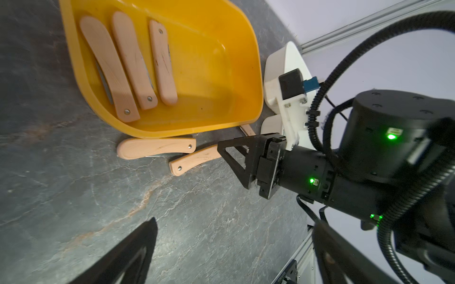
The yellow box located at (222,73) sits 26.3 centimetres from the gripper's fingertips.
